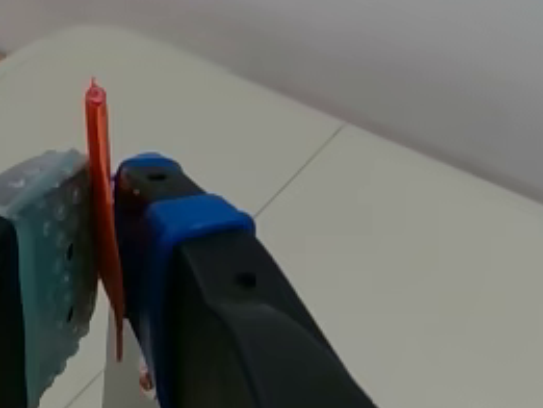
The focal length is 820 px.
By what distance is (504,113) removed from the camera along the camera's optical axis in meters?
0.732

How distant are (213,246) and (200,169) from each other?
500mm

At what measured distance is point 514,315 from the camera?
527mm

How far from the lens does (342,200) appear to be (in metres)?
0.586

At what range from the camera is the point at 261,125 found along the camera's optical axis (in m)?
0.640

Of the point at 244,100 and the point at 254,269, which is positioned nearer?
the point at 254,269

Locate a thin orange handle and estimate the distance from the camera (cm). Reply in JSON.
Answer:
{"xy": [96, 192], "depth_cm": 12.3}

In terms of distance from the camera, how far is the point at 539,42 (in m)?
0.678

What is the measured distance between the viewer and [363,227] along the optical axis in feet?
1.867

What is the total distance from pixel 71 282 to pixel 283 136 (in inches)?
20.47

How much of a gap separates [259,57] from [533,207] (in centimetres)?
34.0

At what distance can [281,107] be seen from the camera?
65.9 centimetres

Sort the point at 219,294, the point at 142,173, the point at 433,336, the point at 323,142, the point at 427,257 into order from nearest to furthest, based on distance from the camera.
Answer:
the point at 219,294 → the point at 142,173 → the point at 433,336 → the point at 427,257 → the point at 323,142

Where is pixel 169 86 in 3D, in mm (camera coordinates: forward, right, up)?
(667, -85, 97)

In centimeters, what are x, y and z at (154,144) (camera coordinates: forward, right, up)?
(61.1, -8.8, 4.5)

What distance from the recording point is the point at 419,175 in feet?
2.011

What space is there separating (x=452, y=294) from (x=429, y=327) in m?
0.033

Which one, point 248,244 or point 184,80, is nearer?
point 248,244
